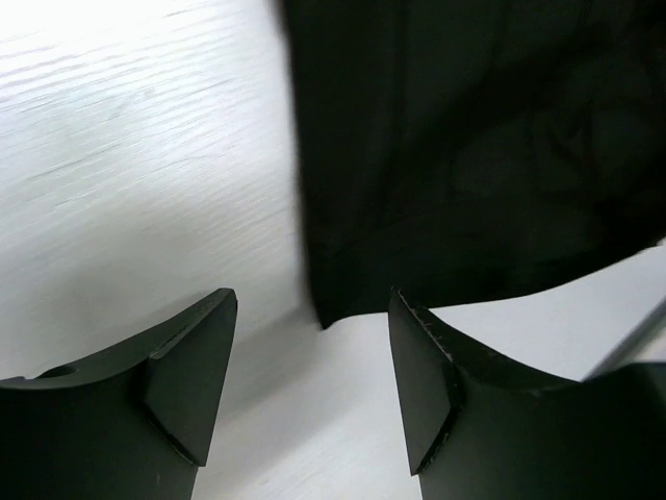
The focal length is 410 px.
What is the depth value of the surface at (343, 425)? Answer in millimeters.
approx. 218 mm
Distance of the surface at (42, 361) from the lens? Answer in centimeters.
approx. 14.1 cm
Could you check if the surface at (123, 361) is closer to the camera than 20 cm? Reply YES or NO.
YES
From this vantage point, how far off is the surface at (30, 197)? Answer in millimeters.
approx. 130 mm
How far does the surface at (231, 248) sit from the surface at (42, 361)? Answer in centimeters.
approx. 7.7 cm
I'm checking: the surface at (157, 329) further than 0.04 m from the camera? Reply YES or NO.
YES
